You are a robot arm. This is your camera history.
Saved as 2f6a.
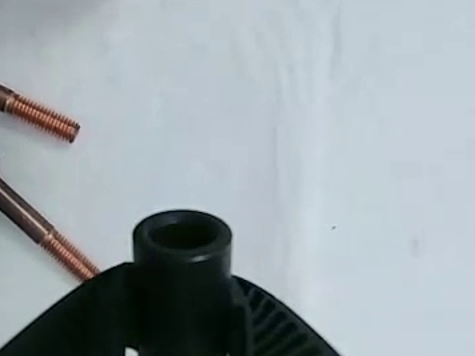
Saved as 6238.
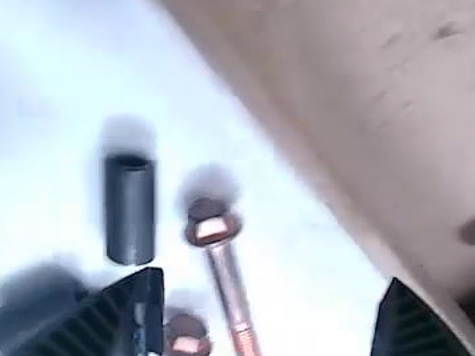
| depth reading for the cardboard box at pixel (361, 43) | 7.2 inches |
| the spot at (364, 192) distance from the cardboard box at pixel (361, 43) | 1.9 inches |
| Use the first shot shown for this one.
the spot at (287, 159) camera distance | 10.1 inches |
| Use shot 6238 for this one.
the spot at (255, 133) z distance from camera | 7.6 inches |
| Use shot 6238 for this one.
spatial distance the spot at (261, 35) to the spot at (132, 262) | 3.2 inches |
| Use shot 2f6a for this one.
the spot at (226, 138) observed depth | 10.0 inches |
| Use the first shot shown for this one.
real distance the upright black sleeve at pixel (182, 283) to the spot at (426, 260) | 6.6 inches |
